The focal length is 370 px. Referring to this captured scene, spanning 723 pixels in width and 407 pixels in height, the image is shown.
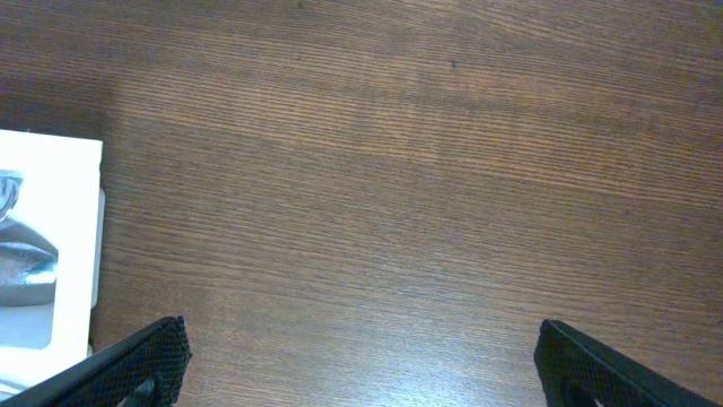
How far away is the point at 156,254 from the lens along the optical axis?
243 mm

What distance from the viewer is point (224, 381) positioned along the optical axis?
245 mm

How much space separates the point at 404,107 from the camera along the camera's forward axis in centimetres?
24.9

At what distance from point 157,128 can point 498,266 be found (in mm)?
249

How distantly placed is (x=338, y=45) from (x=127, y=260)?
0.202 m

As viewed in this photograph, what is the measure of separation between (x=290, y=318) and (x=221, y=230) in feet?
0.246

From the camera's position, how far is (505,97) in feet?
0.825

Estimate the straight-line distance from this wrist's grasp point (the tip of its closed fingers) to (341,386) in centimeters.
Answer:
17.8

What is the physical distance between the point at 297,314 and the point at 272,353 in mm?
31

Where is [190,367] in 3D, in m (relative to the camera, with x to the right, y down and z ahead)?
(-0.113, 0.111, 0.244)

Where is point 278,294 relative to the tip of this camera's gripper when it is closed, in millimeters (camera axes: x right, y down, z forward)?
(-53, 27, 151)

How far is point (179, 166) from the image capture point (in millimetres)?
244

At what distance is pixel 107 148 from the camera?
0.242 meters

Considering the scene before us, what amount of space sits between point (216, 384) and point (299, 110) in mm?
193

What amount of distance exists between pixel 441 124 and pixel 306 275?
0.448 ft

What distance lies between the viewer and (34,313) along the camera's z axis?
0.229 metres

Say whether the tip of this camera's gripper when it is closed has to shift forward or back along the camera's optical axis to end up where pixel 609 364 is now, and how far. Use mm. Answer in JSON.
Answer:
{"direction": "back", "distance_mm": 26}

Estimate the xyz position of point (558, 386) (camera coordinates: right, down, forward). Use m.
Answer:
(0.047, 0.043, 0.084)

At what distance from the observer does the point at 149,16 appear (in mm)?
242

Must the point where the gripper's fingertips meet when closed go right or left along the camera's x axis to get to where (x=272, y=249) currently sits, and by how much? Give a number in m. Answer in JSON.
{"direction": "left", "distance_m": 0.057}

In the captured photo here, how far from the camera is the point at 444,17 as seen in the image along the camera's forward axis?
0.820 feet

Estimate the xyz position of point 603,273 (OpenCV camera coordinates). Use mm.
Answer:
(172, 50, 254)
